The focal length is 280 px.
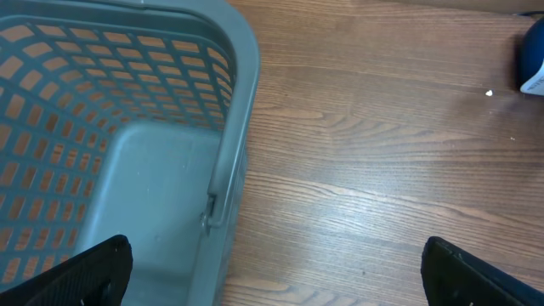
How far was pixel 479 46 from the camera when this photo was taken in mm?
498

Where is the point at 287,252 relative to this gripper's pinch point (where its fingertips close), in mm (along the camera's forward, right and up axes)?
(331, 22, -119)

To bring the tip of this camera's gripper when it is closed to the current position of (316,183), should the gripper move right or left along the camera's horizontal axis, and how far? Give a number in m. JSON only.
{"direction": "right", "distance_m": 0.070}

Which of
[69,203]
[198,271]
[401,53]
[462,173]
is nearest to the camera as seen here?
[198,271]

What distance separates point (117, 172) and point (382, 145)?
44.8 cm

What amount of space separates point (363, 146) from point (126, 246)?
42.4cm

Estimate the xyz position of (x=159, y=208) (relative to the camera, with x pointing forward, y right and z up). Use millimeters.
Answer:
(445, -185, -88)

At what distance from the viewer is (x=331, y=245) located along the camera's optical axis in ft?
1.397

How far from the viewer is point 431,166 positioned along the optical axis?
44.7cm

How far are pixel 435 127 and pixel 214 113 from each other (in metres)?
0.365

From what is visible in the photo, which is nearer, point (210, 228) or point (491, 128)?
point (210, 228)

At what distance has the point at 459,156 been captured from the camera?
449 millimetres

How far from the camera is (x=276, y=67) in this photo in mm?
511

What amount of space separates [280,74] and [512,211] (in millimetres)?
434

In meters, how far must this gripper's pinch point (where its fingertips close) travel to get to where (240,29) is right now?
0.171

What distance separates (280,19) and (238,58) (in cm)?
39.1

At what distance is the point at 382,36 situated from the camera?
20.27 inches

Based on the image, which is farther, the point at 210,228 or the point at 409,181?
the point at 409,181

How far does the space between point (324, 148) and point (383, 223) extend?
0.151m

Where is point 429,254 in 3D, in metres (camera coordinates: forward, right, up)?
(0.084, 0.048, -0.031)

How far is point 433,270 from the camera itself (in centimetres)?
8.5

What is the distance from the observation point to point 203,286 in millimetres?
171

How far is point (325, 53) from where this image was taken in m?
0.512

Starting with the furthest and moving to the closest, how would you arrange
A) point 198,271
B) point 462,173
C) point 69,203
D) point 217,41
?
point 462,173, point 69,203, point 217,41, point 198,271

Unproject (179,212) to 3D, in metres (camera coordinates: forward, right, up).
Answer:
(0.441, -0.151, -0.094)

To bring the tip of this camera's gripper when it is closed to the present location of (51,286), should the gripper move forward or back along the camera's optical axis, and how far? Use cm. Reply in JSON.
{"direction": "back", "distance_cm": 3.3}
